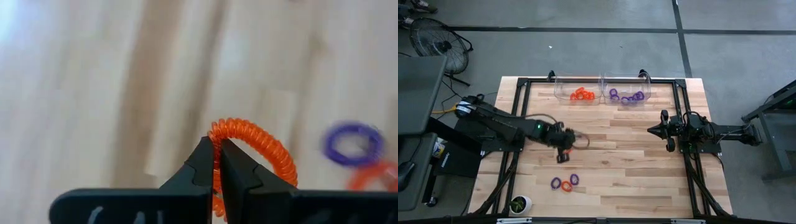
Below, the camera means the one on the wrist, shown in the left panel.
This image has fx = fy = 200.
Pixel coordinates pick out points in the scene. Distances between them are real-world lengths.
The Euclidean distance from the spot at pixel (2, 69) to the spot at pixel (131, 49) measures fourteen centimetres.
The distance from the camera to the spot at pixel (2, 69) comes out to twenty-one centimetres.
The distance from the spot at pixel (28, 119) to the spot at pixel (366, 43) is thirty-six centimetres.
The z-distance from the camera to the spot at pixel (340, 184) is twenty centimetres.
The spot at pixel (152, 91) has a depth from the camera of twenty-one centimetres.
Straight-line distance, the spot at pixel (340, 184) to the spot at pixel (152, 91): twenty-two centimetres.
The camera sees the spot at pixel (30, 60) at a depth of twenty-one centimetres.
